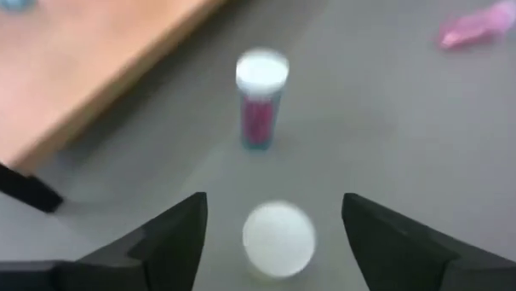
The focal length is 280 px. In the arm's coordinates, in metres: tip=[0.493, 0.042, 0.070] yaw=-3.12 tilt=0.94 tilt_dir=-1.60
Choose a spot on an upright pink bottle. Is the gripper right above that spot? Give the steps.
Upright pink bottle: at (260, 97)
Spot straight below the gripper: (261, 246)
Error right in the picture ≈ -0.005 m
Error up in the picture ≈ 0.063 m
Picture right, in the arm's axes = (cos(yaw), sin(yaw)) = (cos(-3.12), sin(-3.12)) = (-1.000, -0.022)
Picture up, in the arm's axes = (-sin(yaw), cos(yaw)) = (0.022, -1.000)
Move = error right × picture right + error up × picture up = -0.005 × (-1.000, -0.022) + 0.063 × (0.022, -1.000) = (0.006, -0.063) m
Target = tip + move = (0.493, 0.042) + (0.006, -0.063) = (0.499, -0.021) m
Distance to move = √(0.006² + (-0.063)²) = 0.063 m
Lined up (within 0.02 m)? 0.063 ≥ 0.02, so no
